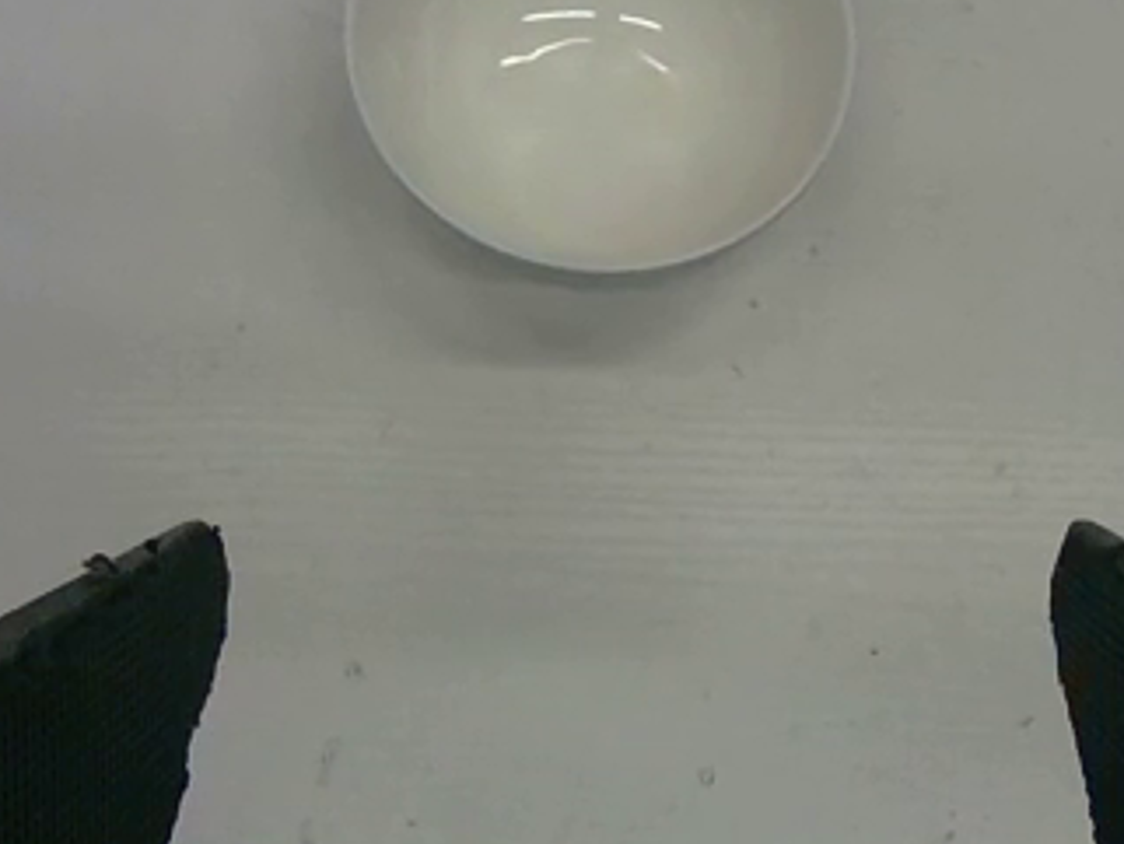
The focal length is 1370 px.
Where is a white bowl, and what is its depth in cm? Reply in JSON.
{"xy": [600, 26], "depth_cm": 38.1}
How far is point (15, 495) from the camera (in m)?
0.337
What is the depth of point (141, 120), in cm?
36.1
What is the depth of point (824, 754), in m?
0.349
